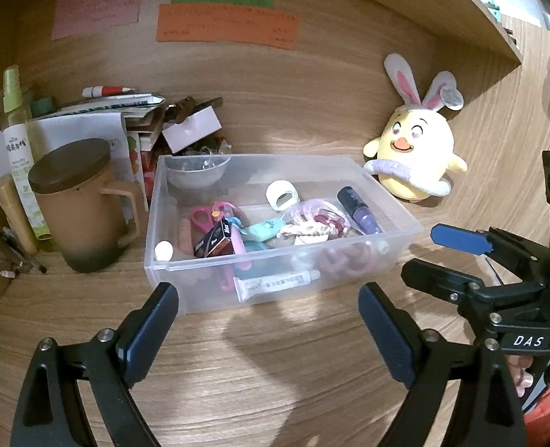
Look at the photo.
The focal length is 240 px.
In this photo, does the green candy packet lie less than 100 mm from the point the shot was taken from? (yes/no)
No green candy packet in view, so I can't say.
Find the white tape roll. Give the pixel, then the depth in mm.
(x=283, y=197), 315 mm
